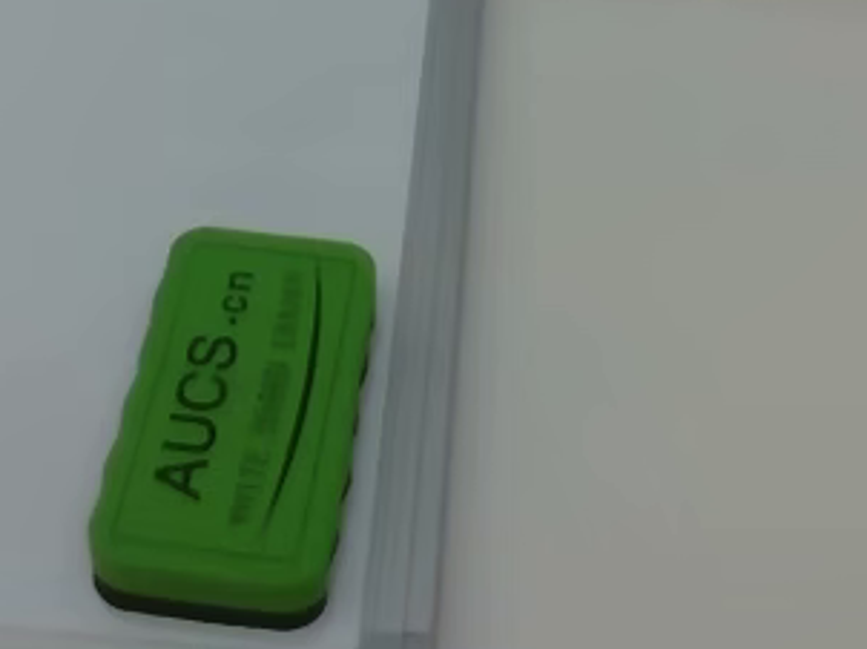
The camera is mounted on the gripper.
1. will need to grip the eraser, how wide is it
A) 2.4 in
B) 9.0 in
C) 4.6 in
A
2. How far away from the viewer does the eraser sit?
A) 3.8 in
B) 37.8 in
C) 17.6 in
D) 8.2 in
C
